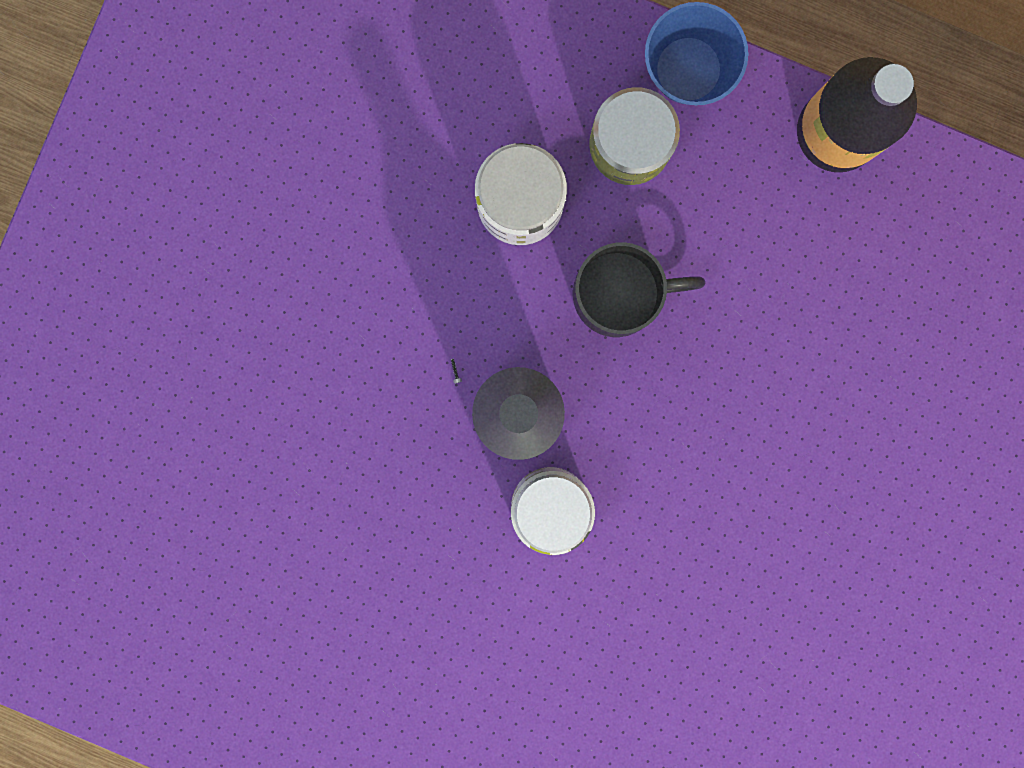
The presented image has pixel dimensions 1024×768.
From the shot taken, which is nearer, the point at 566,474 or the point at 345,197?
the point at 566,474

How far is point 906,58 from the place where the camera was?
2.833 m

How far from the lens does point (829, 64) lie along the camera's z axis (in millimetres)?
2833

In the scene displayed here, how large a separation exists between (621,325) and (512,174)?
21.3 cm

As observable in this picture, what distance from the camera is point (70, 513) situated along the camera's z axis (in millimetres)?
2071

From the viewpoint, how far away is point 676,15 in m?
1.996

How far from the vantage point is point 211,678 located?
2070 mm

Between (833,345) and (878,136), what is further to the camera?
(833,345)

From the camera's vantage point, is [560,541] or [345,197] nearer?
[560,541]

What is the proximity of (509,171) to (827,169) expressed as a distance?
31.8 cm

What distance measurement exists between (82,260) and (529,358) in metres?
0.412

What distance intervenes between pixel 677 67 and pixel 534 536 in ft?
1.501

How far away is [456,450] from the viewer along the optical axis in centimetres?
207.2

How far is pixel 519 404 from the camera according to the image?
1.771 m

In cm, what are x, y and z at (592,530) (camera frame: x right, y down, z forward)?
(7.2, 13.2, 207.1)

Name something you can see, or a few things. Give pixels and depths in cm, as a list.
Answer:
- bottle (518, 413): 177.1 cm
- jar (520, 193): 192.5 cm

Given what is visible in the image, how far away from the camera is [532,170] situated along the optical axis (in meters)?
1.925

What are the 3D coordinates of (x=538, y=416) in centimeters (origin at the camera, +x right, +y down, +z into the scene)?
(2.1, 2.6, 183.5)
